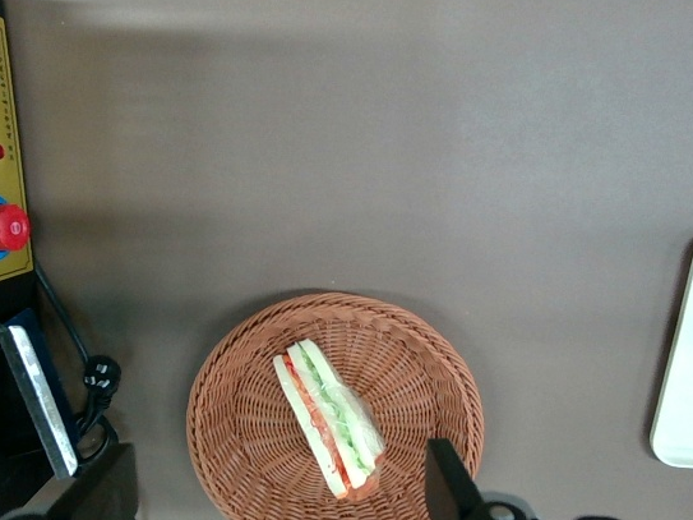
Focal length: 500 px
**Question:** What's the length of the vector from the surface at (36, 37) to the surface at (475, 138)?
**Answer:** about 42.2 centimetres

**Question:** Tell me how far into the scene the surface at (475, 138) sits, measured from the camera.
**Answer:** about 47.8 centimetres

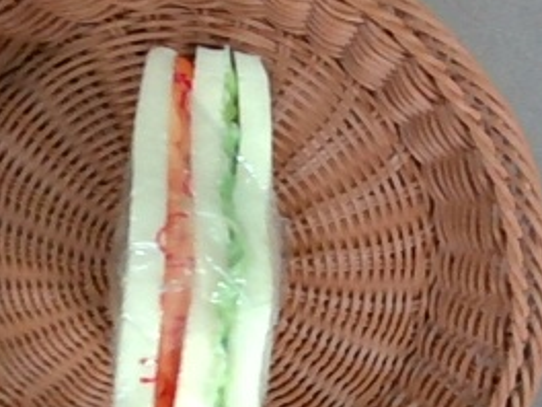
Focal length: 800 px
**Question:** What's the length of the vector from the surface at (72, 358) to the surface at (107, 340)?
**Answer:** about 2.1 centimetres

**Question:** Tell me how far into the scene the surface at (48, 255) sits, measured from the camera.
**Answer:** about 35.2 centimetres

